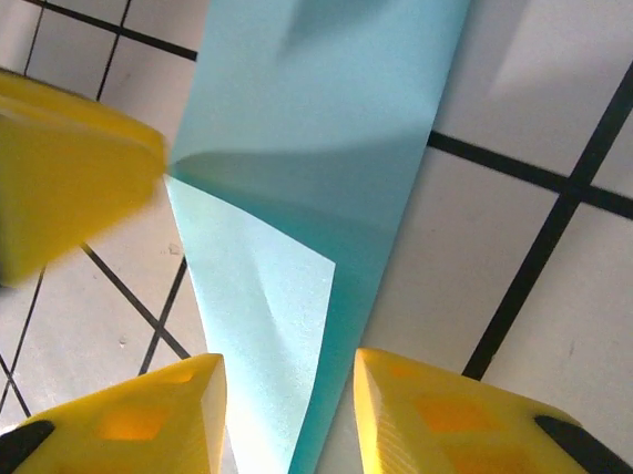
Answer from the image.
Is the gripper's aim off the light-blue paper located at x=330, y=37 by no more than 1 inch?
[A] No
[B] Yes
[A] No
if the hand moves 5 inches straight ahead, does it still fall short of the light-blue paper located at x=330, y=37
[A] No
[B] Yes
[A] No
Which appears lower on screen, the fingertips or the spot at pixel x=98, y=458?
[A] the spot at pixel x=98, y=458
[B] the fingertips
[A] the spot at pixel x=98, y=458
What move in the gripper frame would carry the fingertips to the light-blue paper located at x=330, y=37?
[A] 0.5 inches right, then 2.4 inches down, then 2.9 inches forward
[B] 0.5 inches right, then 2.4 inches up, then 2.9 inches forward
[B] 0.5 inches right, then 2.4 inches up, then 2.9 inches forward
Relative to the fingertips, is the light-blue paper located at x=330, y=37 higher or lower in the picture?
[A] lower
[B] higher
[B] higher
